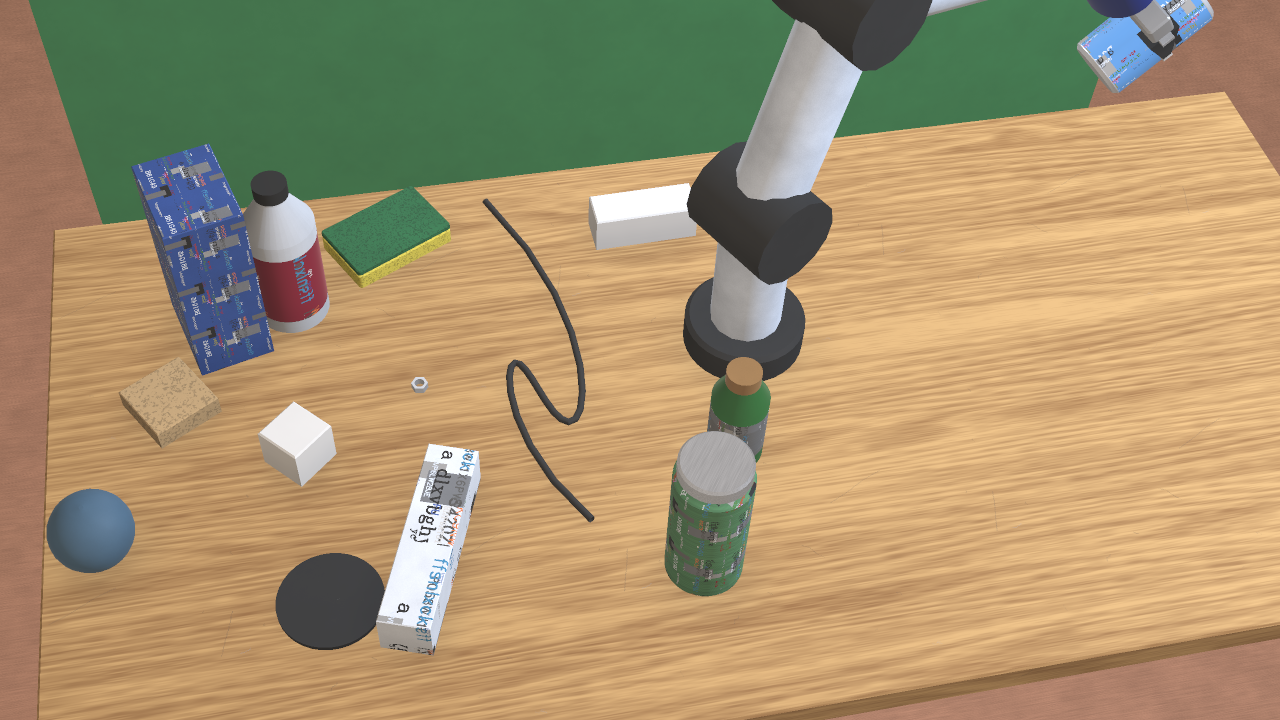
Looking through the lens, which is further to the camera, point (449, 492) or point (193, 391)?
point (193, 391)

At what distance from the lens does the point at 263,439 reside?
1.299 metres

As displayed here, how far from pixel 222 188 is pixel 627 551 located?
1.469ft

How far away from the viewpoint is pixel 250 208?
1.336 metres

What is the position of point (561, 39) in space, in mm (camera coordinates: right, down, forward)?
(-88, -360, 1756)

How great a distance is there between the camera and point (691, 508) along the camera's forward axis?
1169 mm

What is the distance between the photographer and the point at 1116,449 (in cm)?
137.3

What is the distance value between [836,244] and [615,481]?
0.354 m

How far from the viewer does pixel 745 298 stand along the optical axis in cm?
134.7

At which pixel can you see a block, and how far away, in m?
(640,216), 1.477 m

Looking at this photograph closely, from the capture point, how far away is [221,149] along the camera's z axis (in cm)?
177.9

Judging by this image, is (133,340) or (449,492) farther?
(133,340)

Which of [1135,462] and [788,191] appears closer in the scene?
[788,191]

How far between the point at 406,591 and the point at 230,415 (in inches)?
10.47

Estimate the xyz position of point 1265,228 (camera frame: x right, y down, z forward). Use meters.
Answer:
(0.621, -0.130, 1.552)

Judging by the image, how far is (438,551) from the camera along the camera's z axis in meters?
1.234

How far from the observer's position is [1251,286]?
1.502 m

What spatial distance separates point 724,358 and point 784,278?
0.106 metres

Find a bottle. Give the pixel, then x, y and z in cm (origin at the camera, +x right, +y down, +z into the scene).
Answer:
[286, 255], at (-30.4, -9.0, 134.4)
